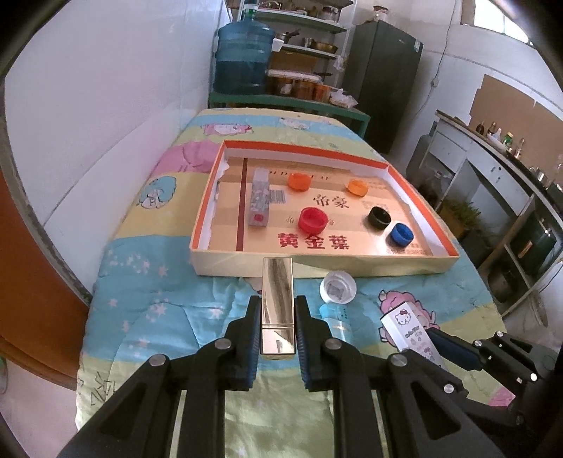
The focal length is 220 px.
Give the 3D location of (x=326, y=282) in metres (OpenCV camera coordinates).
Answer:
(0.039, 0.030, 0.174)

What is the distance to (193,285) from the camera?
0.543 ft

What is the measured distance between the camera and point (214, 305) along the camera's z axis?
0.516 ft

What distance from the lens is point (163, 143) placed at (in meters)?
0.331

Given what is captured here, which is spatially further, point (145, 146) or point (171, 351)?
point (145, 146)

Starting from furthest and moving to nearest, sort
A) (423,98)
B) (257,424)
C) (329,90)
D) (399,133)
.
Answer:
(399,133)
(423,98)
(329,90)
(257,424)

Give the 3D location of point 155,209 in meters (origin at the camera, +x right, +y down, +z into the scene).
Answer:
(-0.144, -0.043, 0.221)

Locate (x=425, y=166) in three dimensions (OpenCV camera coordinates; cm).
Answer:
(107.1, -57.7, 123.2)

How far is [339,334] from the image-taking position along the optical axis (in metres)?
0.147

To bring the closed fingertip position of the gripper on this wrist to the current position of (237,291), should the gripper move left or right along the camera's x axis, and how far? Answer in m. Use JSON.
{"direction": "left", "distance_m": 0.033}

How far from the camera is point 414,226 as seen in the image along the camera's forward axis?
0.899 feet

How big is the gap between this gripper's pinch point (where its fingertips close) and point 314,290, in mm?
58

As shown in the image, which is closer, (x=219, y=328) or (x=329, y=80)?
(x=219, y=328)

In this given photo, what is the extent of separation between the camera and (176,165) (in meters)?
0.293

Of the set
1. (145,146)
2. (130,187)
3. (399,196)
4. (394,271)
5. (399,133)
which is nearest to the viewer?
(394,271)

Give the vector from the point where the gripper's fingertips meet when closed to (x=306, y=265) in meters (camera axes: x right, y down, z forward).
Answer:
(0.022, -0.019, 0.042)

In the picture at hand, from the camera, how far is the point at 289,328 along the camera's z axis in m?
0.104

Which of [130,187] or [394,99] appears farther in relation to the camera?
[394,99]

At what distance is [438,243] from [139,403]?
13.05 inches

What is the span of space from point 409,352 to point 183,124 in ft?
1.957

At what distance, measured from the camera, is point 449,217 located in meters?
1.044

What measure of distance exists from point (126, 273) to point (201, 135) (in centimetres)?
35.5

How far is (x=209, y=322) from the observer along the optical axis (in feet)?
0.484

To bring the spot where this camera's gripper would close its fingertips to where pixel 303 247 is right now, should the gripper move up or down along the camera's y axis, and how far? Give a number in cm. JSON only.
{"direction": "up", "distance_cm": 3.3}

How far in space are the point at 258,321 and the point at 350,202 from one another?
0.225 m

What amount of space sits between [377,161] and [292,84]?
0.820 meters

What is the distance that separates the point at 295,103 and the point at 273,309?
1024mm
